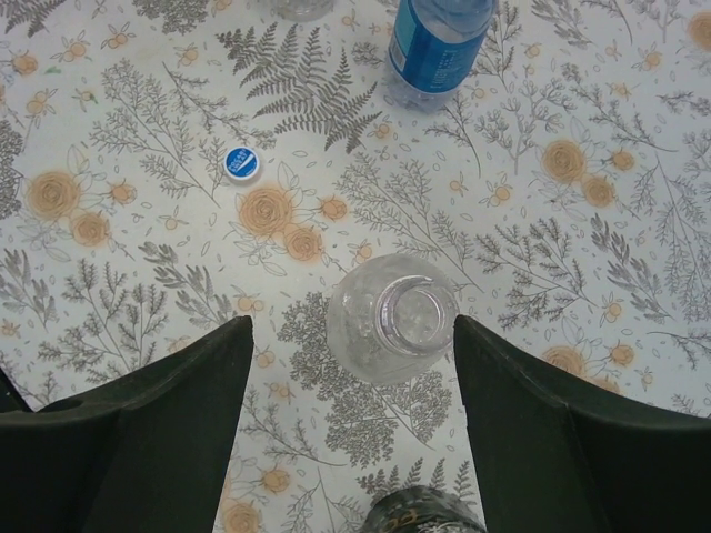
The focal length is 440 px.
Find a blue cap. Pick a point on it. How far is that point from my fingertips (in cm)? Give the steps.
Where the fingertips would meet: at (351, 327), depth ≈ 14.9 cm
Blue cap: at (242, 166), depth ≈ 35.0 cm
Forward = object depth − fingertip depth = 35.0 − 14.9 = 20.1 cm
Right of the fingertips ≈ -8.9 cm
Down from the fingertips ≈ -10.4 cm
Distance = √(forward² + right² + down²) = √(20.1² + (-8.9)² + (-10.4)²) = 24.3 cm
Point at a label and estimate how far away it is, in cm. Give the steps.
Pixel: (430, 63)
Opposite edges: (393, 36), (470, 67)
Apparent size = √((470 − 393)² + (67 − 36)²) = 83 px
Actual size ≈ 6.1 cm
Depth = focal length × actual size / apparent size = 440 × 6.1 / 83 = 32.3 cm
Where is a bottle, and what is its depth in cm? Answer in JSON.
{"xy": [438, 36], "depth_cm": 28.4}
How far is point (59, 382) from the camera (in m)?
0.334
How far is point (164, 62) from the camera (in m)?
0.371
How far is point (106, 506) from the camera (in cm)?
6.6
